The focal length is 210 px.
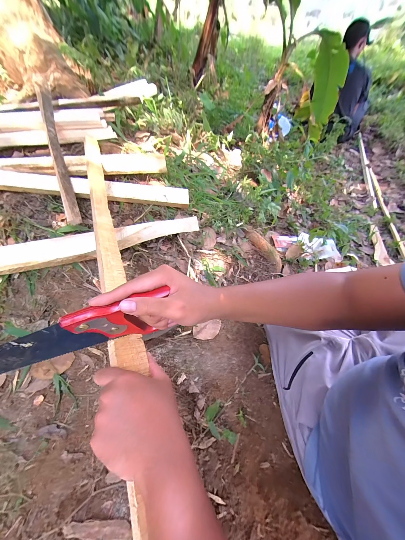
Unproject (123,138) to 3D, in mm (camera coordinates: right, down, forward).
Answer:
(-295, -494, 776)

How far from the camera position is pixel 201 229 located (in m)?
0.688

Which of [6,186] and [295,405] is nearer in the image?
[295,405]

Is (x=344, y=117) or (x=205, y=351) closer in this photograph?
(x=205, y=351)

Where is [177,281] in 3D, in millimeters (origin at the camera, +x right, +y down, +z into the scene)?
(-33, 16, 274)

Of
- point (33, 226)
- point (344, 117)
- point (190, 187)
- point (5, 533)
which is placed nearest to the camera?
point (5, 533)

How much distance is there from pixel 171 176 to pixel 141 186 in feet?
0.375

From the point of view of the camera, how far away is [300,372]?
1.510ft

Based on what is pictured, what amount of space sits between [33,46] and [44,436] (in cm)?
159.1

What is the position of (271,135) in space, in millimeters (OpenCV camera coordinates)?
(454, -892, 1371)

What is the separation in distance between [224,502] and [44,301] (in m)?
0.564

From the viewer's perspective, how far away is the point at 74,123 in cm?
70.0

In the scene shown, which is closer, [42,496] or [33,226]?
[42,496]

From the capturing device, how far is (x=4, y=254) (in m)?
0.526

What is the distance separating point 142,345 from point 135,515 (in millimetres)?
188

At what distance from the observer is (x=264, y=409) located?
514 millimetres

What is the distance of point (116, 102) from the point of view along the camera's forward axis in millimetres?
730

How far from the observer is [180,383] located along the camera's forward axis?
458 mm

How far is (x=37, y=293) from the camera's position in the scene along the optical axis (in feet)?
1.719

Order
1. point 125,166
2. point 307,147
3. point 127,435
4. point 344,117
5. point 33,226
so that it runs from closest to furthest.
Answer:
point 127,435 < point 33,226 < point 125,166 < point 307,147 < point 344,117

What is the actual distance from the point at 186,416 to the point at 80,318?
324 mm

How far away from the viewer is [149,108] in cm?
88.6

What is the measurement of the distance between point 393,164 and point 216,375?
2246 millimetres
